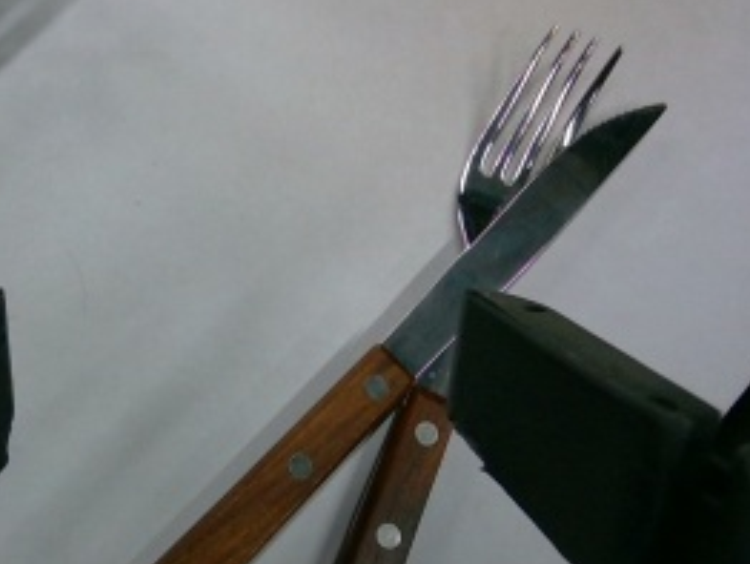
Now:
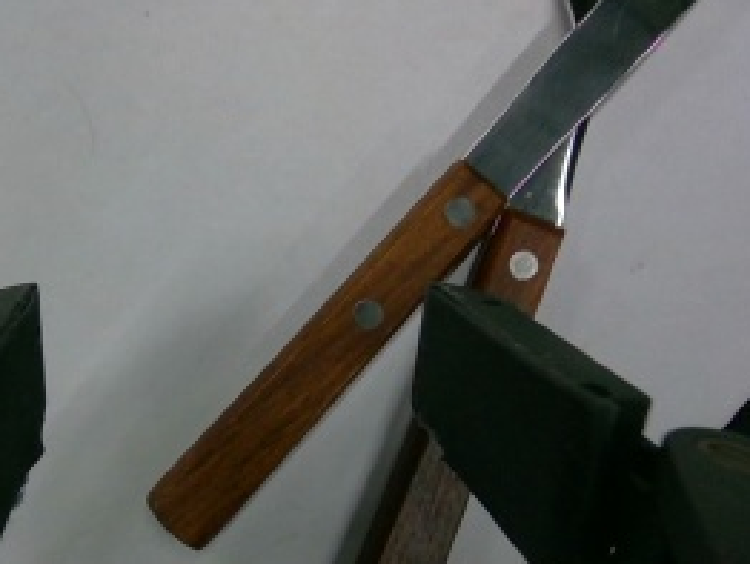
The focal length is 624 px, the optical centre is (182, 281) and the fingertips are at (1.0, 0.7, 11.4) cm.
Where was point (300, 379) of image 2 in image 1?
[242, 518]
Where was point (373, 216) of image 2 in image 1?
[309, 382]
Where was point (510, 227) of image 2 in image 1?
[417, 401]
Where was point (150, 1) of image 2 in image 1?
[141, 193]
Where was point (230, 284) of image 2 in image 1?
[188, 430]
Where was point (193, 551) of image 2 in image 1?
out of view
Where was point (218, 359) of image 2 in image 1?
[173, 494]
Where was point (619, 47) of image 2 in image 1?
[500, 266]
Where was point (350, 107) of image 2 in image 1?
[295, 292]
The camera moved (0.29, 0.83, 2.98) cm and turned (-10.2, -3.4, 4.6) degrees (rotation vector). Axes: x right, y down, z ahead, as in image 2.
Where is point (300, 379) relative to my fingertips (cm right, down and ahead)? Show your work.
In image 1: (242, 518)
Lens distortion: small
Without the rotation = (242, 518) rotated by (10.2, 3.4, -4.6) degrees = (290, 393)
Shift in y = 393 - 379 = 14 px
Pixels from centre = 393 - 281 = 112 px
Depth = (focal length * move down - pixels from centre * move ahead) / shift = (624 * 0.83 - 112 * 2.98) / 14 = (517.92 - 333.76) / 14 = 184.16 / 14 = 13.2 cm
Right of the camera = (x - centre x) * depth / focal length = (300 - 182) * 13.2 / 624 = 2.5 cm
Down from the camera = (y - centre y) * depth / focal length = (379 - 281) * 13.2 / 624 = 2.1 cm
Offset = (right, down, depth) - fingertips = (2.5, 2.1, 13.2) - (1.0, 0.7, 11.4) = (1.5, 1.4, 1.8) cm
Between the fingers? maybe
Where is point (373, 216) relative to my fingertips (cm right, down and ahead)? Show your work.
In image 1: (309, 382)
Lens distortion: small
Without the rotation = (309, 382) rotated by (10.2, 3.4, -4.6) degrees = (350, 259)
Shift in y = 259 - 216 = 43 px
Pixels from centre = 259 - 281 = -22 px
Depth = (focal length * move down - pixels from centre * move ahead) / shift = (624 * 0.83 - (-22) * 2.98) / 43 = (517.92 - (-65.56)) / 43 = 583.48 / 43 = 13.6 cm
Right of the camera = (x - centre x) * depth / focal length = (373 - 182) * 13.6 / 624 = 4.2 cm
Down from the camera = (y - centre y) * depth / focal length = (216 - 281) * 13.6 / 624 = -1.4 cm
Offset = (right, down, depth) - fingertips = (4.2, -1.4, 13.6) - (1.0, 0.7, 11.4) = (3.2, -2.1, 2.2) cm
Between the fingers? no
